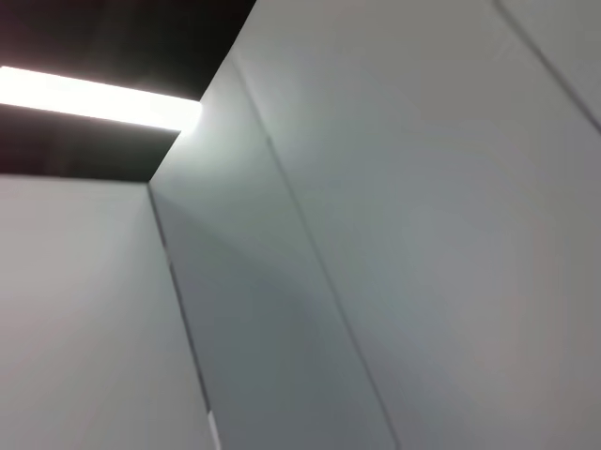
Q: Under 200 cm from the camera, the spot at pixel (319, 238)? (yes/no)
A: Yes.
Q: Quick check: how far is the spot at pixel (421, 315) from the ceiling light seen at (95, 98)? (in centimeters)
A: 98.6 cm.
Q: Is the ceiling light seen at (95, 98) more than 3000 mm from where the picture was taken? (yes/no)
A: No.
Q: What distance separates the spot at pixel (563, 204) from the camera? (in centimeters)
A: 54.6 cm.
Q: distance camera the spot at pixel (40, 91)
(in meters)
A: 1.194 m.
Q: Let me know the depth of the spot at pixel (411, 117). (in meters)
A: 0.699 m.
